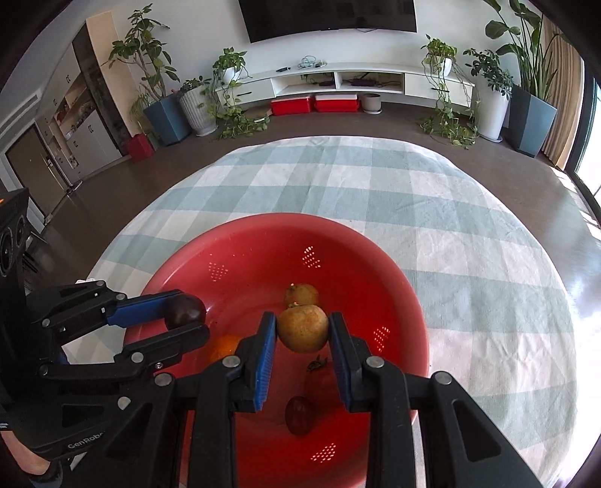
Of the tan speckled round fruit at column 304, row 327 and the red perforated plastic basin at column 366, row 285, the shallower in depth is the tan speckled round fruit.
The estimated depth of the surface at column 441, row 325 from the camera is 15.1 cm.
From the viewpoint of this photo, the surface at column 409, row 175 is 26.2 cm away.
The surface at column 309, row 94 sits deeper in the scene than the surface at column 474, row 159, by 51.6 cm.
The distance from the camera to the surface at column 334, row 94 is 147.4 cm.
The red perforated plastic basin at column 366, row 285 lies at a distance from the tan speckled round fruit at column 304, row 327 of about 5.5 cm.
